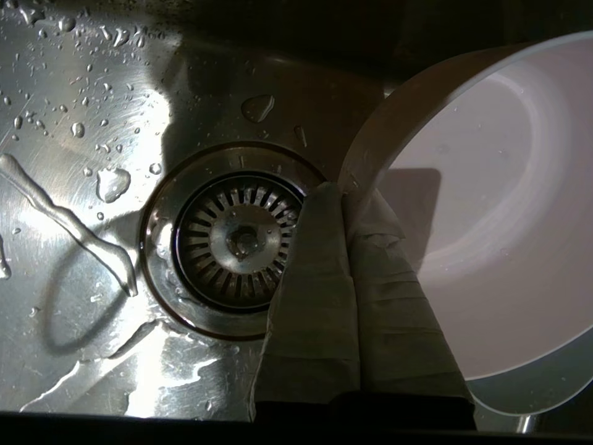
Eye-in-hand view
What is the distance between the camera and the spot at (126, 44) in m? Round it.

0.20 metres

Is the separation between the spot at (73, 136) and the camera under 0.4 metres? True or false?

true

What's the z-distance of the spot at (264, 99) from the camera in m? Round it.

0.22 metres

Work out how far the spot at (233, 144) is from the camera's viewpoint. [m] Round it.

0.23 metres

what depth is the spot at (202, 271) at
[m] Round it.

0.23 metres

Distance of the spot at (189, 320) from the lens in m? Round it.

0.23 metres

